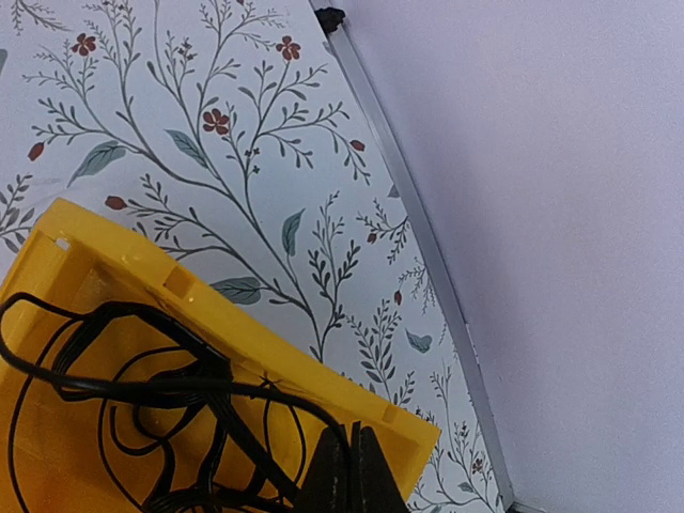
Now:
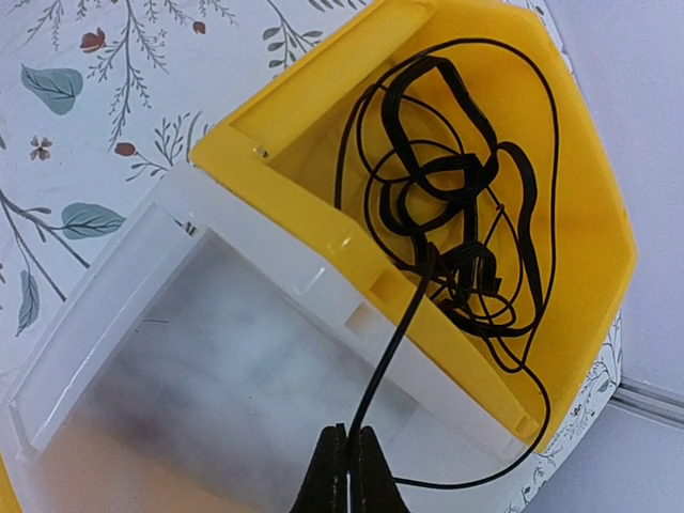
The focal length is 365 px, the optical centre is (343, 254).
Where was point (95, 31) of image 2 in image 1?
out of view
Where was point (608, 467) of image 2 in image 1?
out of view
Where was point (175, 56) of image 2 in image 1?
out of view
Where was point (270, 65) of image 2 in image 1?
out of view
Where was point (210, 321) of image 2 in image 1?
out of view
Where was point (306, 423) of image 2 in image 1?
out of view
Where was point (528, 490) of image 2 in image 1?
out of view
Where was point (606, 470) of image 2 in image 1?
out of view
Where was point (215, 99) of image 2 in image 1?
out of view
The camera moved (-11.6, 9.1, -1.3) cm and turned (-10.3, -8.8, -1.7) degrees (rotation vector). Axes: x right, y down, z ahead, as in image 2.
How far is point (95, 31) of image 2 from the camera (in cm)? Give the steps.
In image 1: out of view, so can't triangulate
Depth ≈ 10.8 cm
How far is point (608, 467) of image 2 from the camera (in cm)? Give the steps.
In image 1: out of view, so can't triangulate
Depth ≈ 30.0 cm
